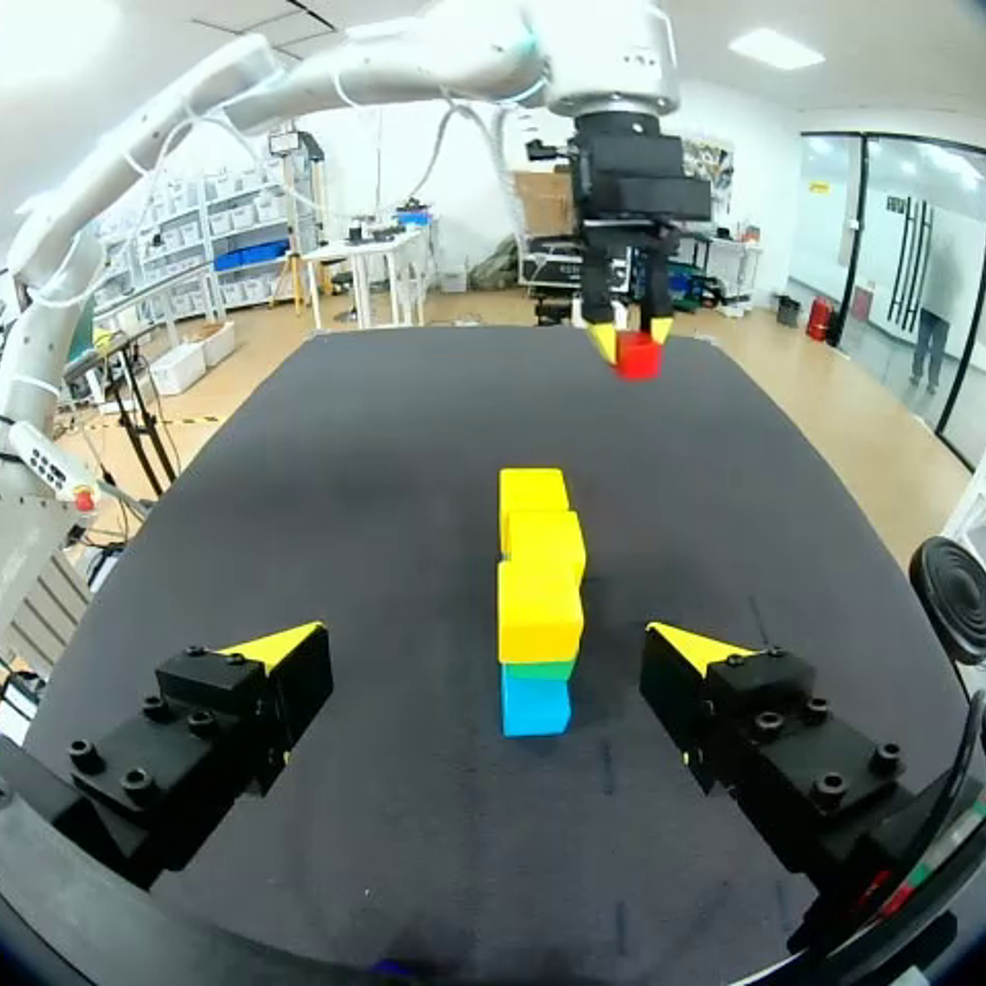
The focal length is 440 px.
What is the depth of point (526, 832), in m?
0.147
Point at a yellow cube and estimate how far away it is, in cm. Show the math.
Location: (541, 617)
Opposite edges: (498, 612), (582, 612)
Size in the image = 582 - 498 = 84 px
Physical size ≈ 3.0 cm
Depth = focal length × physical size / size in the image = 440 × 3.0 / 84 = 15.7 cm
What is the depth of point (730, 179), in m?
3.217
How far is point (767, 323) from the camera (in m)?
3.555
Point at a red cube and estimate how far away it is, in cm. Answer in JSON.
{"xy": [637, 350], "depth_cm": 31.3}
